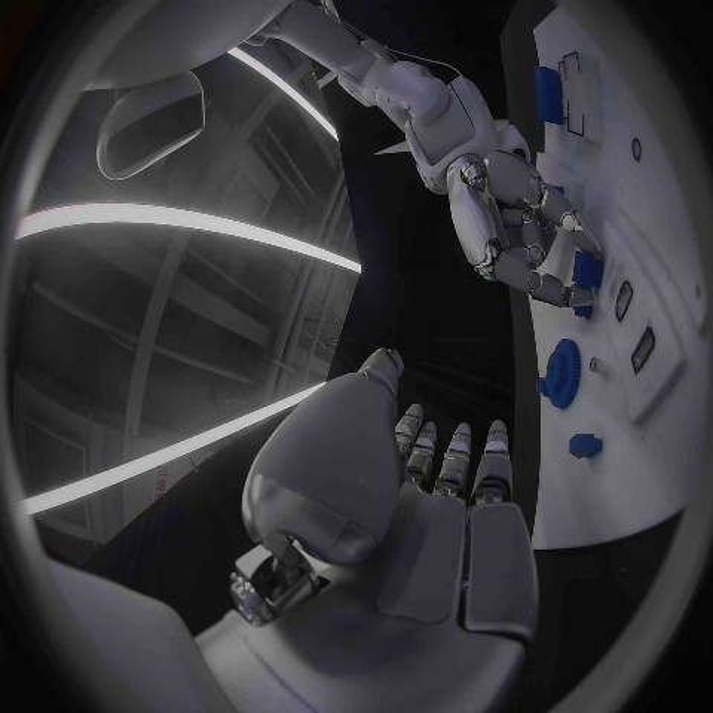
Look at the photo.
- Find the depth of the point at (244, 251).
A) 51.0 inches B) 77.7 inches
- B) 77.7 inches
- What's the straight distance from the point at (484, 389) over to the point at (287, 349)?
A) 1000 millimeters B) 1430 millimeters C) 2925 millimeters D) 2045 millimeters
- D) 2045 millimeters
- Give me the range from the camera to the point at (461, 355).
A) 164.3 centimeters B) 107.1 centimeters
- B) 107.1 centimeters
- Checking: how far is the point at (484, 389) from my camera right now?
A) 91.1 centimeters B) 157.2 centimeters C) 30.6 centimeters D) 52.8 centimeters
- A) 91.1 centimeters
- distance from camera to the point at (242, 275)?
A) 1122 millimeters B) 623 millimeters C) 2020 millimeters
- C) 2020 millimeters
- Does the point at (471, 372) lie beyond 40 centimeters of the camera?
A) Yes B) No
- A) Yes
